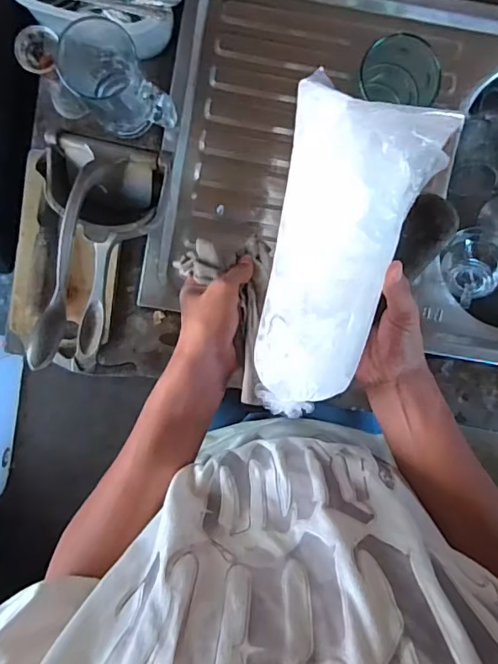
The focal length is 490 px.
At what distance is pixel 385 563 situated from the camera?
0.299 m

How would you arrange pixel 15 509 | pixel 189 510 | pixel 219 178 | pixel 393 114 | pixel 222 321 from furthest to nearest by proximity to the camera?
1. pixel 15 509
2. pixel 219 178
3. pixel 222 321
4. pixel 189 510
5. pixel 393 114

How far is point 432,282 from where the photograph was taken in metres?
0.589

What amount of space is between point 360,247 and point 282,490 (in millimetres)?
193

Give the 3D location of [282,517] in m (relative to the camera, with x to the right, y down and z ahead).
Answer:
(0.024, 0.135, 0.357)

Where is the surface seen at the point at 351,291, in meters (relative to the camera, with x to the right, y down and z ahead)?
(0.077, -0.031, 0.368)

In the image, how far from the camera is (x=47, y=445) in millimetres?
1446

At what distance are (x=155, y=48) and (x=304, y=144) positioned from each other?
281 millimetres

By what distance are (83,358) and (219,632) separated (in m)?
0.342

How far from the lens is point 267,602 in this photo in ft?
0.916

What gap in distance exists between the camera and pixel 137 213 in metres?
0.498

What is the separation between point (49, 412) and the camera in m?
1.447

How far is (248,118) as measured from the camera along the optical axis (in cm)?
57.1

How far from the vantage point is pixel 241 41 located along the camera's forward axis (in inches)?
22.48

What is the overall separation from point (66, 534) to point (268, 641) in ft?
0.782

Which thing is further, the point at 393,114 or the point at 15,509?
the point at 15,509

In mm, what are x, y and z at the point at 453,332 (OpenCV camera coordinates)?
(250, 1, 599)

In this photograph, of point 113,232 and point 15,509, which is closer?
point 113,232

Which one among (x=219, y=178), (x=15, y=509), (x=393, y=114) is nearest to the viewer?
(x=393, y=114)

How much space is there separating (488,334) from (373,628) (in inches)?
17.06

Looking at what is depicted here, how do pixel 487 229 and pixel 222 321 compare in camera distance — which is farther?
pixel 487 229

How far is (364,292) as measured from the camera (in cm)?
38.0

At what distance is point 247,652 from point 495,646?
125 mm
